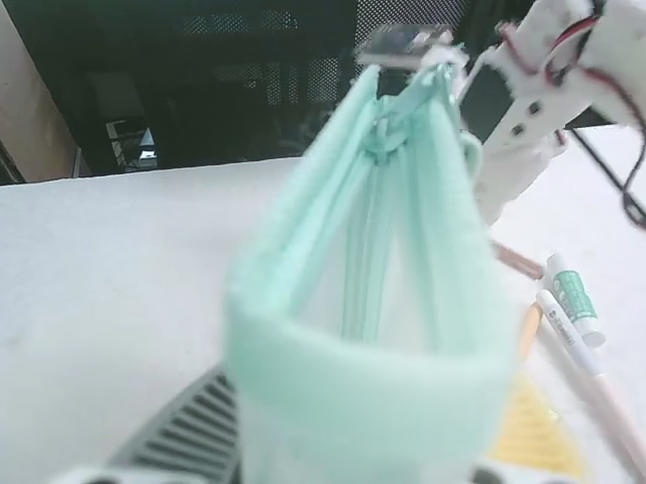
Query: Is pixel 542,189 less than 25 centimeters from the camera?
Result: No
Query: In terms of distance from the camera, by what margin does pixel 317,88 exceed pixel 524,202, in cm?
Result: About 19.4 centimeters.
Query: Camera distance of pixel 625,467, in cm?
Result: It's about 24.1 centimeters away.
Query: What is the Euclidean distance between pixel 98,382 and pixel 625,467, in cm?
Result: Straight line: 31.0 centimeters.
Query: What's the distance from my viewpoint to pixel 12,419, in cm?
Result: Estimated at 27.3 centimeters.
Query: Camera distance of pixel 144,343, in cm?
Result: Its depth is about 31.2 centimeters.
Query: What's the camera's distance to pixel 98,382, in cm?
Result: About 29.1 centimeters.
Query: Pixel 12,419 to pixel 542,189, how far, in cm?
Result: roughly 45.1 centimeters
